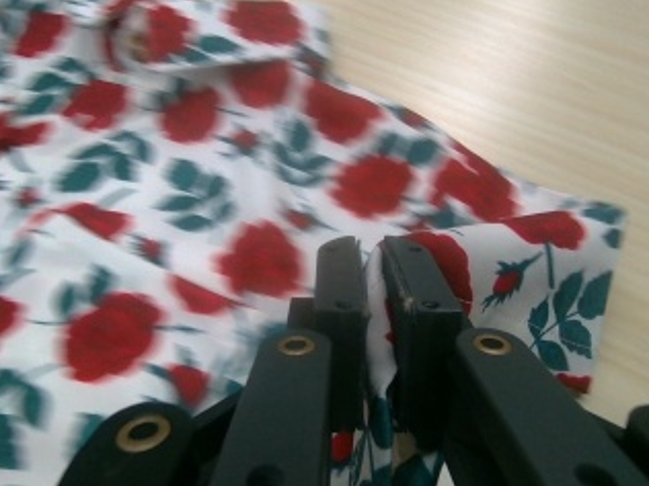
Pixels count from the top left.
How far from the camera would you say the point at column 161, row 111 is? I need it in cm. Roughly 21.2 cm.
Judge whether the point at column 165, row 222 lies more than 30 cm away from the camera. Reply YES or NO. NO
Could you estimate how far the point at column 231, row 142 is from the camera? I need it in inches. The point at column 231, row 142 sits about 8.2 in away.
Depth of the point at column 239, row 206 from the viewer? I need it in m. The point at column 239, row 206 sits about 0.187 m away.
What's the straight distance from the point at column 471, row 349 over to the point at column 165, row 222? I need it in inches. Approximately 5.5 in.
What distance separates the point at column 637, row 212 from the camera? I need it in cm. Looks like 20.1 cm.
